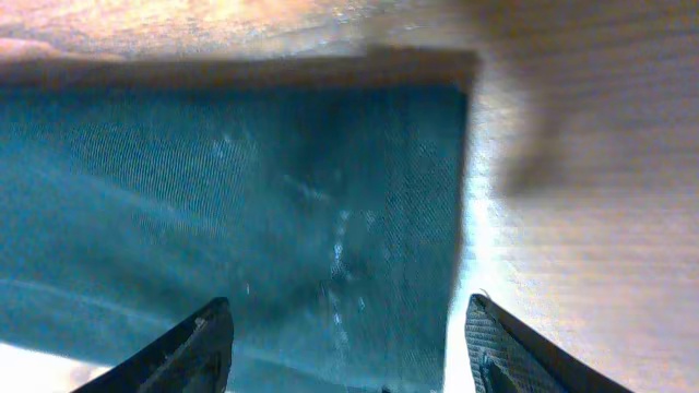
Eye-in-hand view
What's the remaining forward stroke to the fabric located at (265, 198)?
About 51 mm
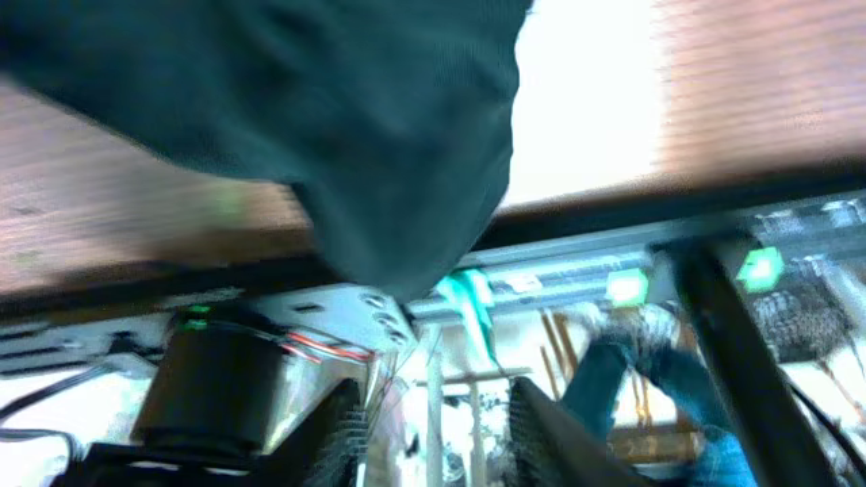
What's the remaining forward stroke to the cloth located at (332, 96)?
About 96 mm
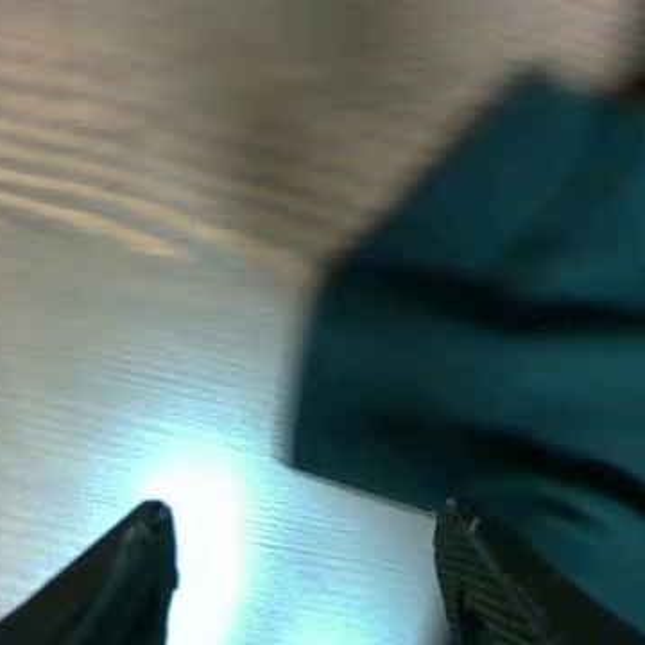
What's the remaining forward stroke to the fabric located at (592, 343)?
About 152 mm
